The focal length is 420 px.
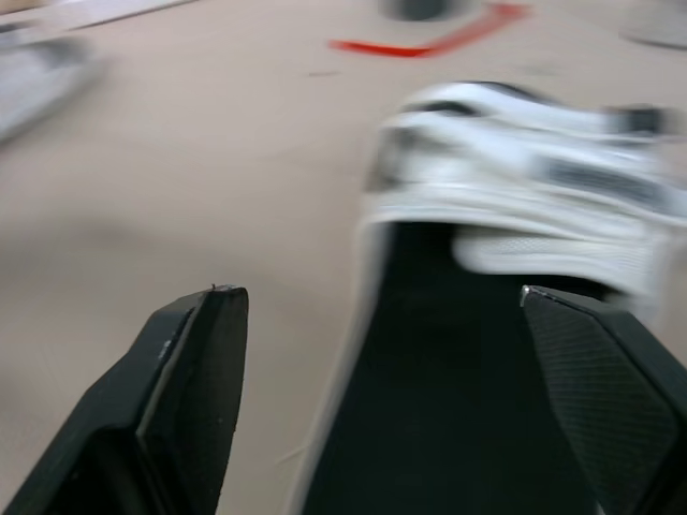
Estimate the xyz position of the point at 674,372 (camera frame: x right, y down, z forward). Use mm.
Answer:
(50, 17, 62)

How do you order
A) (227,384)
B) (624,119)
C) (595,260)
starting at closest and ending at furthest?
(227,384) → (595,260) → (624,119)

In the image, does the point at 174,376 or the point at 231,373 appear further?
the point at 231,373

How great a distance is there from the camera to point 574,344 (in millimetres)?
79

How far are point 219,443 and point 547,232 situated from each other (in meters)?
0.135

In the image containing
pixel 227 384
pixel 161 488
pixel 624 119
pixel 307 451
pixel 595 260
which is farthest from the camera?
pixel 624 119

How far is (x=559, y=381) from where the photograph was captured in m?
0.084

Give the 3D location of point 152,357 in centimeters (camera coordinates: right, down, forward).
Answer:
(-2.8, 1.5, 6.3)

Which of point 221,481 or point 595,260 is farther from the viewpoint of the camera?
point 595,260

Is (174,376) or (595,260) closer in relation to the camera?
(174,376)

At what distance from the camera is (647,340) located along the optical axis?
68 millimetres

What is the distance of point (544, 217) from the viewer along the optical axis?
0.513ft

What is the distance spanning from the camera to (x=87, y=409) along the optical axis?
0.057m

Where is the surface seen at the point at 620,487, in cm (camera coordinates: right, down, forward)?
(4.4, 3.6, 6.6)

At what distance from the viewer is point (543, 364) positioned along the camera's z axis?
0.298 ft

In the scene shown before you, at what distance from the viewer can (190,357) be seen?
65 mm

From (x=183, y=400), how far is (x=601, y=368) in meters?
0.068

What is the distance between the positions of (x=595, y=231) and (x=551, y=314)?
0.086 metres

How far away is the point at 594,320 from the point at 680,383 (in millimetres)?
16

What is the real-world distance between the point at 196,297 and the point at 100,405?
0.088 ft

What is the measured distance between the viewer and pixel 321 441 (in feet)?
0.400

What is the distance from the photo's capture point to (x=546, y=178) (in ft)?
0.522
